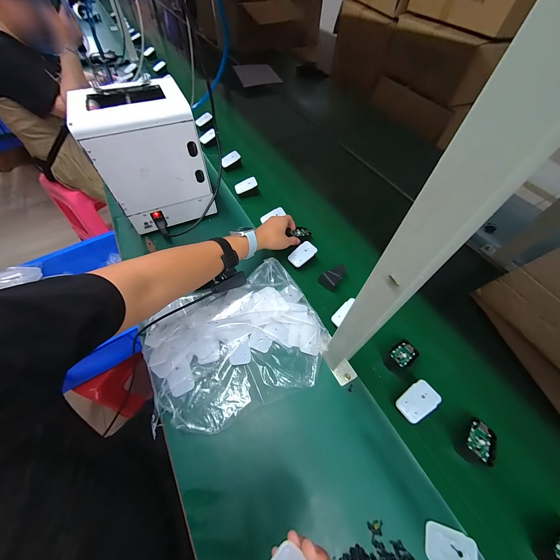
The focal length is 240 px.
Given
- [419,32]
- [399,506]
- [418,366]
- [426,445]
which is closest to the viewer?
[399,506]

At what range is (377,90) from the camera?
128.9 cm

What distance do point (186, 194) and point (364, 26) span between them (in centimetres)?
157.4

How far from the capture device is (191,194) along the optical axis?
1.989ft

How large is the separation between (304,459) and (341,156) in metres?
1.749

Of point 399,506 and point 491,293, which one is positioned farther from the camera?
point 491,293

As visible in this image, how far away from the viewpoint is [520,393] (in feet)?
1.546

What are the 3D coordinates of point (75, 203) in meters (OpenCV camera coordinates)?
(-1.029, -0.384, 1.210)

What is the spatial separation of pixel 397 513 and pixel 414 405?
15.4 centimetres

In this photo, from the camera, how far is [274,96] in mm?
1538

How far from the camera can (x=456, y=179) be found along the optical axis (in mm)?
146

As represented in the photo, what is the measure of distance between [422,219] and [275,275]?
0.398 metres

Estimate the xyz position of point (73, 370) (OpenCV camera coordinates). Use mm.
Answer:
(-533, 234, 621)

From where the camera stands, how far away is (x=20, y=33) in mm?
820

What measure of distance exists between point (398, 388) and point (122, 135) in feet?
2.332

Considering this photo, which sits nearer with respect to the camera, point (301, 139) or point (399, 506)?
point (399, 506)

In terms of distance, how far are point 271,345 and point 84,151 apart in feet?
1.669

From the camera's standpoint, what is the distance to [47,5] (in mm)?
751

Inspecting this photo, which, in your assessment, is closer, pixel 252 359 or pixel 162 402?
pixel 162 402

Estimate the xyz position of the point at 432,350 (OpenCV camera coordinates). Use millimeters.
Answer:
(334, 154, 528)

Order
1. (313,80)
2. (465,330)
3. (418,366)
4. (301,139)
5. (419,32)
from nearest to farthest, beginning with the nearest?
1. (418,366)
2. (465,330)
3. (419,32)
4. (313,80)
5. (301,139)

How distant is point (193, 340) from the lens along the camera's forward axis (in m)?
0.472

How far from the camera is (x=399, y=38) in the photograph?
1208 mm
